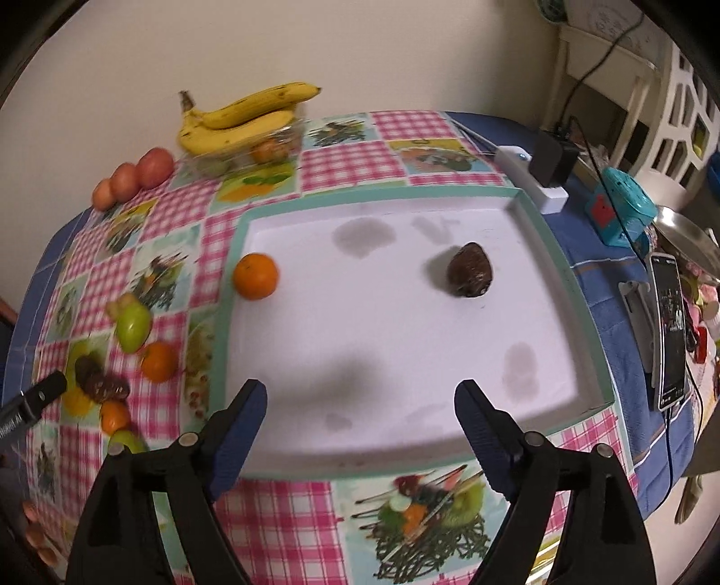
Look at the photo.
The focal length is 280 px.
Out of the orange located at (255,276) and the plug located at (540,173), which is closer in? The orange
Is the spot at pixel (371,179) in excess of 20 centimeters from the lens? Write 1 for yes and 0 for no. 1
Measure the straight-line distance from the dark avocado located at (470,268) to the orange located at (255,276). 16.4 centimeters
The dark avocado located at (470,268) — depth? 19.3 centimeters
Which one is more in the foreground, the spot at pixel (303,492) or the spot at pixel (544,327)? The spot at pixel (303,492)
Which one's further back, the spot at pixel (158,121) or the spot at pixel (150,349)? The spot at pixel (158,121)
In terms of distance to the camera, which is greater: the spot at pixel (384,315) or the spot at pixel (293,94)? The spot at pixel (293,94)
